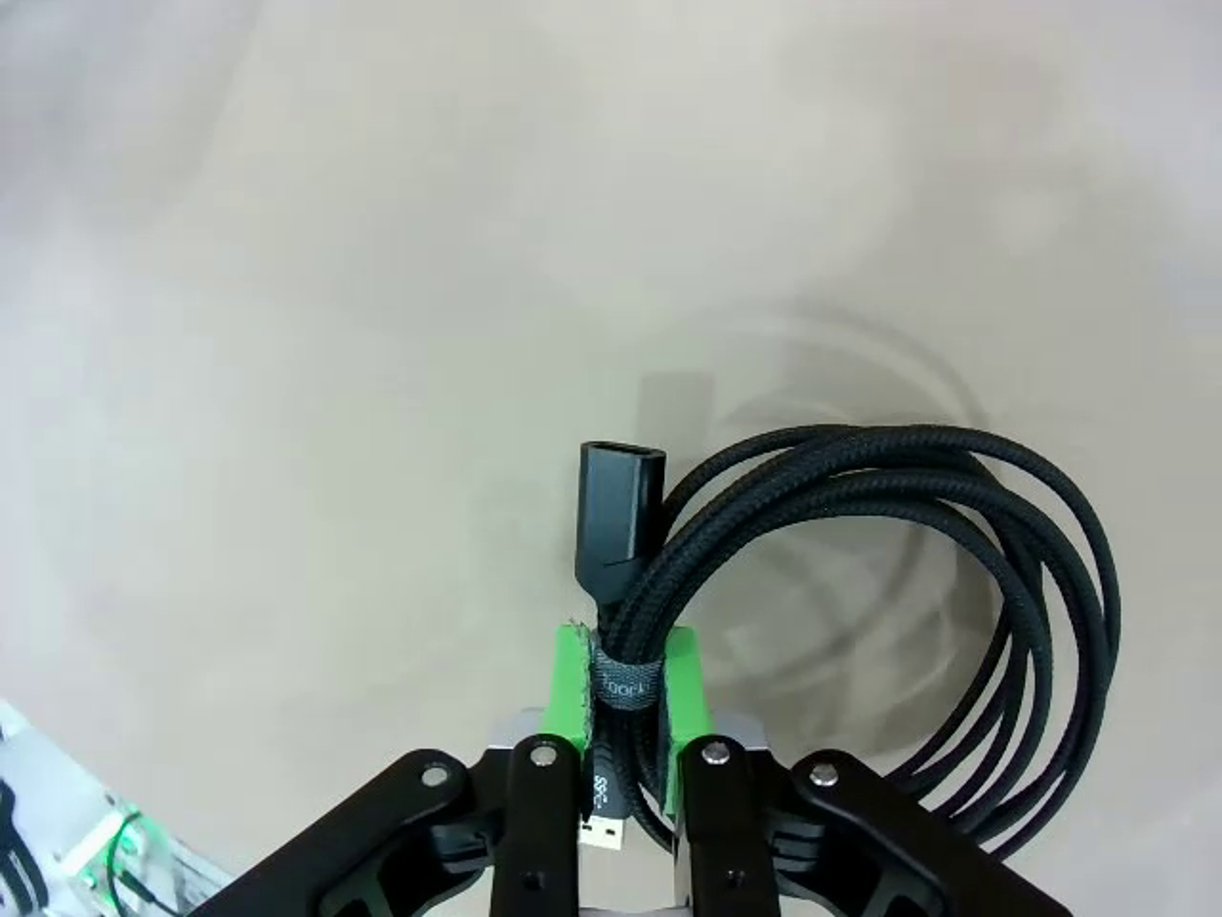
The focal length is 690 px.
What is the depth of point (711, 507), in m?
0.13
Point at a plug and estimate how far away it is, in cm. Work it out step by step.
Location: (619, 503)
Endpoints: (611, 614), (624, 445)
Apparent size = sqrt((624 - 611)^2 + (614 - 445)^2) = 169 px
Actual size: about 3.4 cm
Depth = focal length * actual size / apparent size = 690 * 3.4 / 169 = 13.9 cm
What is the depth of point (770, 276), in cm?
15.8
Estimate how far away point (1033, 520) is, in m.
0.12
